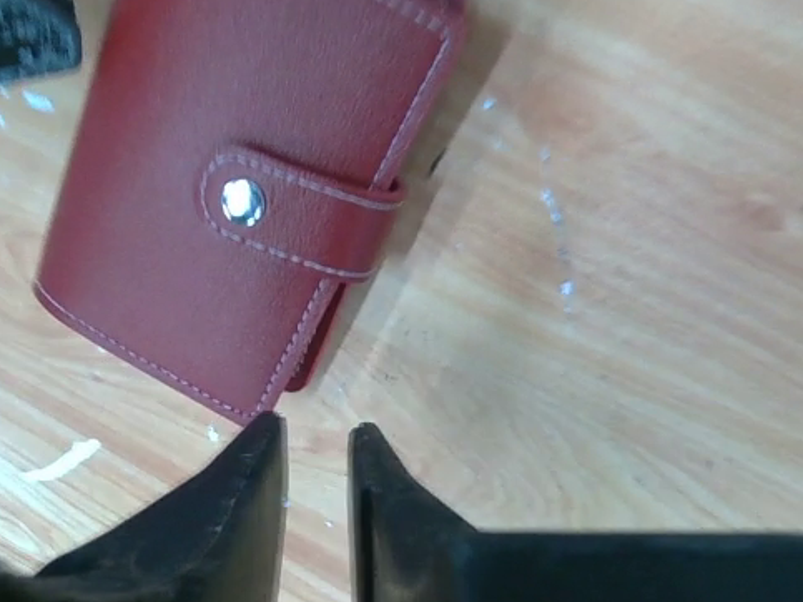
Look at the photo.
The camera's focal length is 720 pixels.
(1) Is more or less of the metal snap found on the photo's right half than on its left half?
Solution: less
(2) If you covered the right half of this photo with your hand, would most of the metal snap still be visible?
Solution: yes
